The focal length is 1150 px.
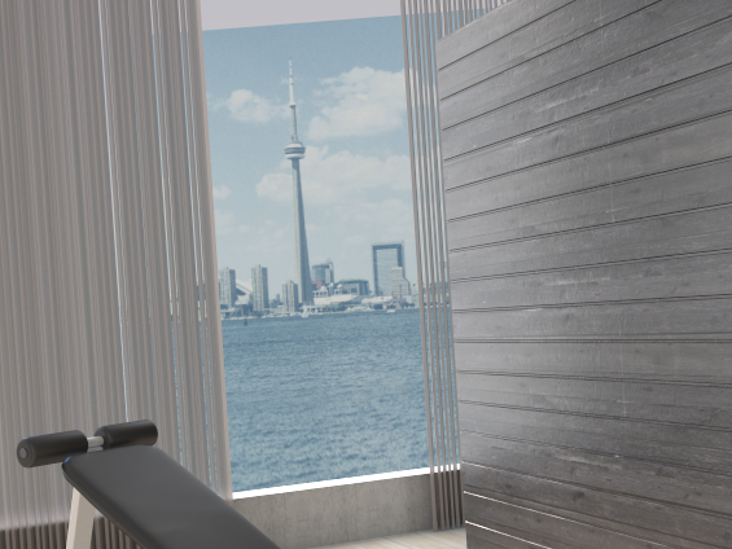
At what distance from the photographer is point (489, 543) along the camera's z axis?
458cm

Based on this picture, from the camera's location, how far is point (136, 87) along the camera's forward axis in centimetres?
486

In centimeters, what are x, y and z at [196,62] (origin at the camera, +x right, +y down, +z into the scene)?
(-71, -90, 501)

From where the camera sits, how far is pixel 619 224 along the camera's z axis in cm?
362

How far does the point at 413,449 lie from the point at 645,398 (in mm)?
30971

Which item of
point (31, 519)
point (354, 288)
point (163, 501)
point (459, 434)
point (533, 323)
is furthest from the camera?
point (354, 288)

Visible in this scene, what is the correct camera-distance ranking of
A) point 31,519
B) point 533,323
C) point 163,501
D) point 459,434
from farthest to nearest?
1. point 459,434
2. point 31,519
3. point 533,323
4. point 163,501

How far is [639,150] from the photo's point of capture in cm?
350

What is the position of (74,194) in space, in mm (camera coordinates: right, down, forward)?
(-1159, -315, 4757)

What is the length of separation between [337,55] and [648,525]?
105 feet

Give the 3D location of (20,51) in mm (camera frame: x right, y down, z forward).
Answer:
(-1354, -877, 4729)

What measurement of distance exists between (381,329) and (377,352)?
71 centimetres

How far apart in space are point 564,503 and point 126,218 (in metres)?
2.14

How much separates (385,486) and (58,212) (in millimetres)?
1852

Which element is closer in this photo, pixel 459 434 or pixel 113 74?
pixel 113 74

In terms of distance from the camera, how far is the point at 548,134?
401 centimetres

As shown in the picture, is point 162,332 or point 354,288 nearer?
point 162,332

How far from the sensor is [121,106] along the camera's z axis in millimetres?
4841

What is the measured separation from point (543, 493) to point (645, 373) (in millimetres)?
838

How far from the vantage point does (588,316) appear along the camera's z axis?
12.5 feet

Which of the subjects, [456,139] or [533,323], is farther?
[456,139]

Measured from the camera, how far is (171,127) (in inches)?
195

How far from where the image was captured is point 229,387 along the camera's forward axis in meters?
35.0
